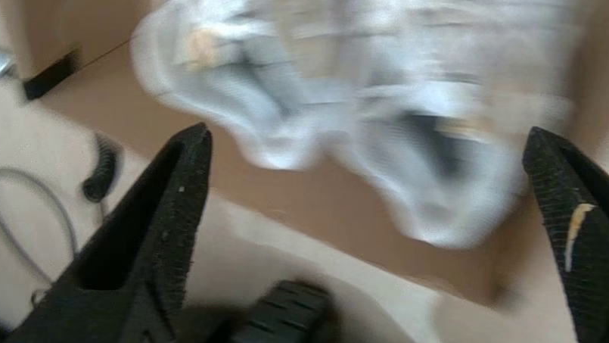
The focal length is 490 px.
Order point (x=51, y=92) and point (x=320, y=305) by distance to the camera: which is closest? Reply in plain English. It looks like point (x=51, y=92) is nearer.
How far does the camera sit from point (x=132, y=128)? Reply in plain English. It's roughly 33.6cm from the lens.
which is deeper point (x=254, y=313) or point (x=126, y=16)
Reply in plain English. Point (x=254, y=313) sits farther back.
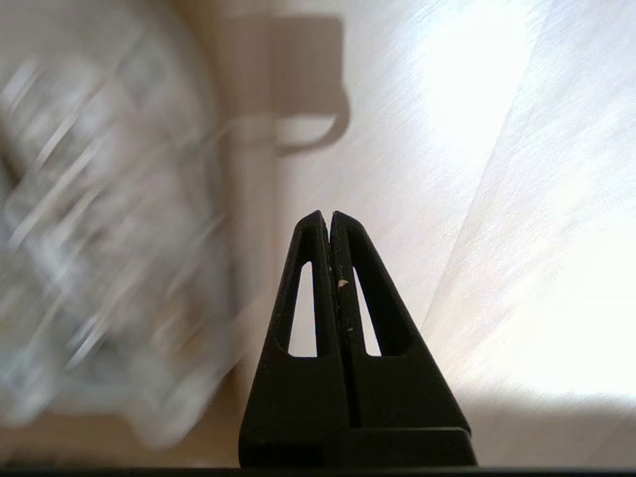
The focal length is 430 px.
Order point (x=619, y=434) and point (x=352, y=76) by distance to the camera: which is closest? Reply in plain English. It looks like point (x=352, y=76) is nearer.
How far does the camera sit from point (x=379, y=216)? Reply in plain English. It's roughly 30.0cm from the lens.
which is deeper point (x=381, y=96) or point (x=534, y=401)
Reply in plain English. Point (x=534, y=401) sits farther back.
